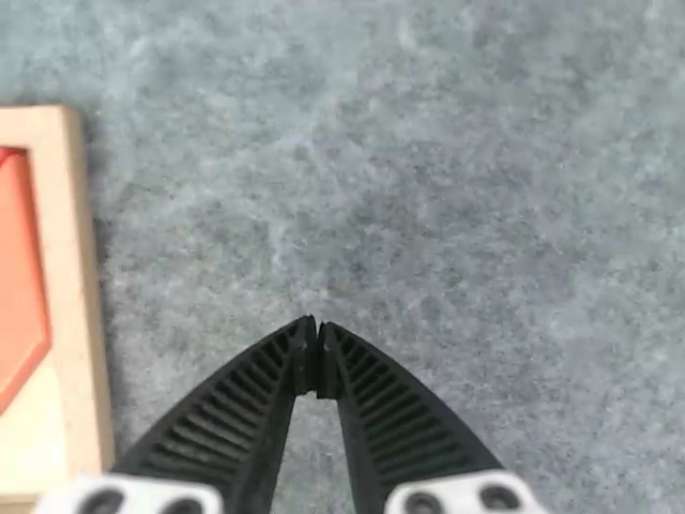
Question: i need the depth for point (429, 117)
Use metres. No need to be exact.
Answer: 0.14m

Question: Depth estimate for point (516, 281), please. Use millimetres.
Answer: 141mm

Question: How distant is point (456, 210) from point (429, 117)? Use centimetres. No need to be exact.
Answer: 3cm

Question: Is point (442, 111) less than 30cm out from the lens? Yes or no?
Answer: Yes

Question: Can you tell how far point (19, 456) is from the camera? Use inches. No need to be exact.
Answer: 6in

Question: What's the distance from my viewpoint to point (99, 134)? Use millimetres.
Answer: 135mm

